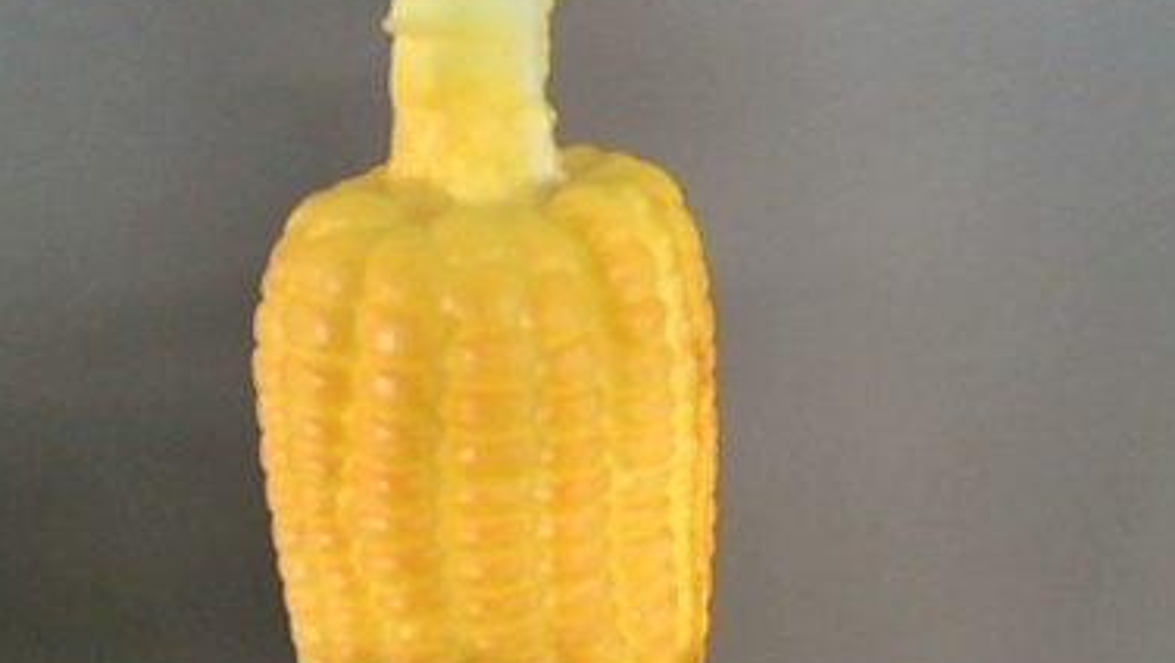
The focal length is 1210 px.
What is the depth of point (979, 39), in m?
0.264
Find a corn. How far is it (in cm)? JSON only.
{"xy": [482, 367], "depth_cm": 11.5}
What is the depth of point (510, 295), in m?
0.116
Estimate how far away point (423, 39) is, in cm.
12.6
